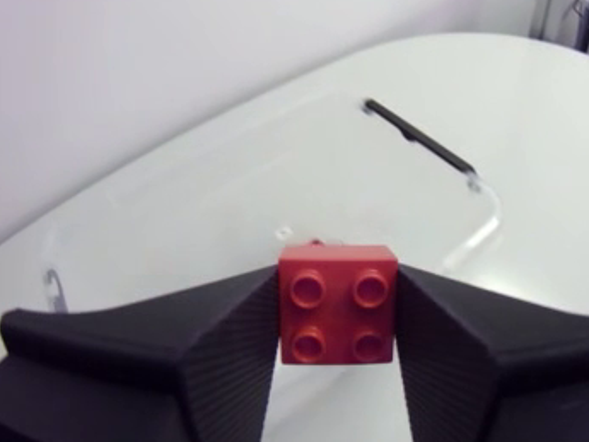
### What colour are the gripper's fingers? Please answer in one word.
Black

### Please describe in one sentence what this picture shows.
A gripper with two dark fingers holds a red toy brick with four studs above a white surface, on which a clear, transparent item with a dark strip is visible.

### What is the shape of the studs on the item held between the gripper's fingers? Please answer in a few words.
Round, with circular rims

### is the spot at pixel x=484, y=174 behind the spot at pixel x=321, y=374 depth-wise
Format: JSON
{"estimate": true}

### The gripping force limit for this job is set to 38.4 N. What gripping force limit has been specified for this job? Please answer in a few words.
38.4 N

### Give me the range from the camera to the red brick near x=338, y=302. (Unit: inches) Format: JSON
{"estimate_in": 3.9}

